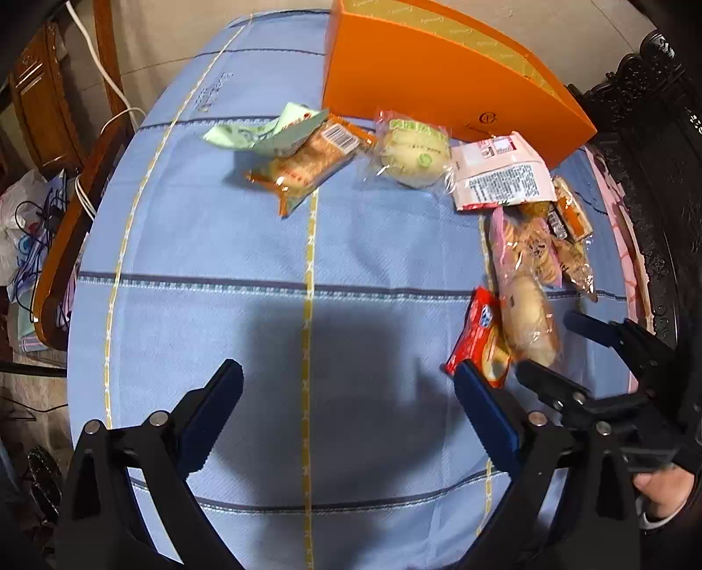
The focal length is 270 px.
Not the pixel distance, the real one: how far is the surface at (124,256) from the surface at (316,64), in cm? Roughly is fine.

30 centimeters.

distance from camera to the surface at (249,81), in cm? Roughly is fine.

22 centimeters.

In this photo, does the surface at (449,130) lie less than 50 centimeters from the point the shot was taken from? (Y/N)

Y.

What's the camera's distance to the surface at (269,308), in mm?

174 millimeters.

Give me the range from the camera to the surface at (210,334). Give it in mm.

161 millimeters.

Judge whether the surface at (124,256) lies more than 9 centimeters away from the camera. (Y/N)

Y.

